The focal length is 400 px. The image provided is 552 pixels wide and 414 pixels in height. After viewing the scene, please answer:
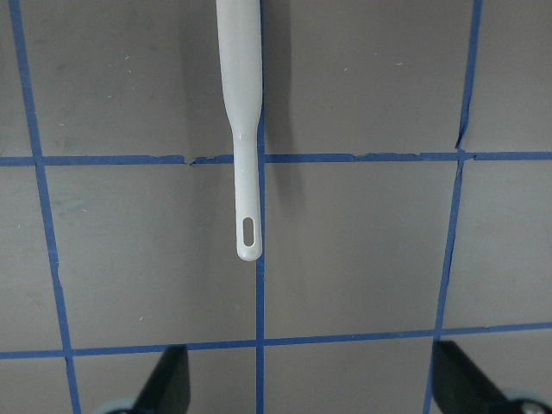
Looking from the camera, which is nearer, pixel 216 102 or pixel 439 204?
pixel 216 102

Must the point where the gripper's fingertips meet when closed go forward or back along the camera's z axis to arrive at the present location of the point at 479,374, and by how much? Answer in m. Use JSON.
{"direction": "back", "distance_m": 0.042}

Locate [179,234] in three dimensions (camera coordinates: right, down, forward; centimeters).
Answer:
(-11.3, 3.0, 46.5)

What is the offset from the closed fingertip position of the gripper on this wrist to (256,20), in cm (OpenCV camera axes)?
(-3.1, -22.9, 20.3)

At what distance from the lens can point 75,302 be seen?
47.7cm

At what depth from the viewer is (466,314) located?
53.4cm

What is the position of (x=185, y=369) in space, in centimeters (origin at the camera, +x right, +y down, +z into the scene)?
(-3.3, 5.7, 14.1)

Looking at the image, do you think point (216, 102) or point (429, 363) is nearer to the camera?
point (216, 102)

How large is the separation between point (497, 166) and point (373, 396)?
34.7 centimetres

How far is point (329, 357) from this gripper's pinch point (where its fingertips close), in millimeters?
403

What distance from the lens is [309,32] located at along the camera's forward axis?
0.415 m

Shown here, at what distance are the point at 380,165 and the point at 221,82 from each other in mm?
202

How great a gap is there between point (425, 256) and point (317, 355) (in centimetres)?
19.1

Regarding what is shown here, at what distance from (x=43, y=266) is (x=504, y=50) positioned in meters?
0.573

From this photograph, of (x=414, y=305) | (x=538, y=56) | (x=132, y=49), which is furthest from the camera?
(x=414, y=305)

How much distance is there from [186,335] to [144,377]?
0.083 meters

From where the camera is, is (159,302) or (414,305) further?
(414,305)

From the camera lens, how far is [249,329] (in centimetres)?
50.9

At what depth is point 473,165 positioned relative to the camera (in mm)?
475

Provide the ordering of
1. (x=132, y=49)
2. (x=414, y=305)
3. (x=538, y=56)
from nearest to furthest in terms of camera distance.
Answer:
(x=132, y=49), (x=538, y=56), (x=414, y=305)

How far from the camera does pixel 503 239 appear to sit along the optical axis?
50.7 centimetres

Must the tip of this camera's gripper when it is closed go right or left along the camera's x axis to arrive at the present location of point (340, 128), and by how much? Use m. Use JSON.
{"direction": "right", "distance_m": 0.058}

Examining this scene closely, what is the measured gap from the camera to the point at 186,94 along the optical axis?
0.423 m

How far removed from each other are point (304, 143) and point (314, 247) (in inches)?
4.96

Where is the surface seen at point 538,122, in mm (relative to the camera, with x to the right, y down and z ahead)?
(307, -100, 467)

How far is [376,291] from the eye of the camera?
0.512 m

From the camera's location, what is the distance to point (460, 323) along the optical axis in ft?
1.764
